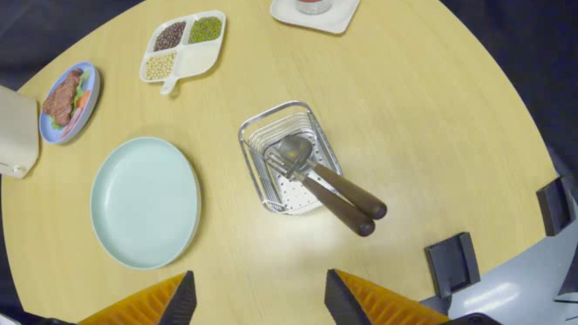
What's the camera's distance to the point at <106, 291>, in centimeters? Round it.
The camera is 33 centimeters from the point at <106, 291>.
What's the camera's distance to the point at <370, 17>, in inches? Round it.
That's 15 inches.
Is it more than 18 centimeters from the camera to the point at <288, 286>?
yes
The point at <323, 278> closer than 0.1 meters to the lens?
no
